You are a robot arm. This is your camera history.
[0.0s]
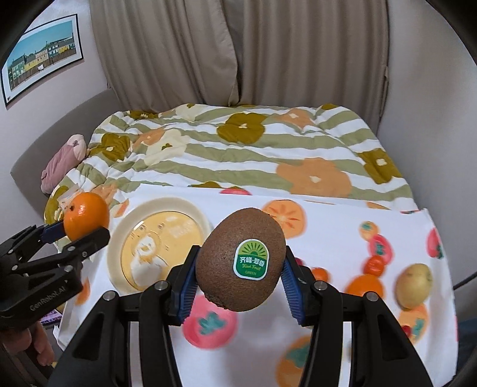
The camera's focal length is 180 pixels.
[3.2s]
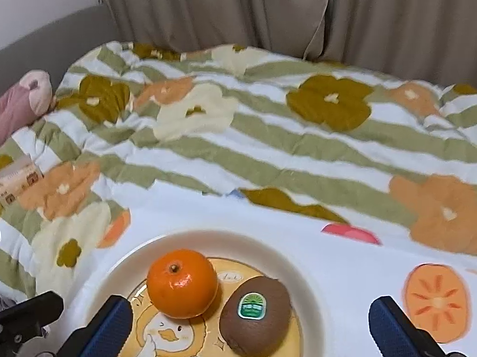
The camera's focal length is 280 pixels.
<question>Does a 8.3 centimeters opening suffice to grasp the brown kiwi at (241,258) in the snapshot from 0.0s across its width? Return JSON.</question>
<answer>{"result": true}</answer>
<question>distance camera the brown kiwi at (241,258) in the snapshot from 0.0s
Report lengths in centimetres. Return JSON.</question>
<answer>{"result_cm": 8.7}</answer>
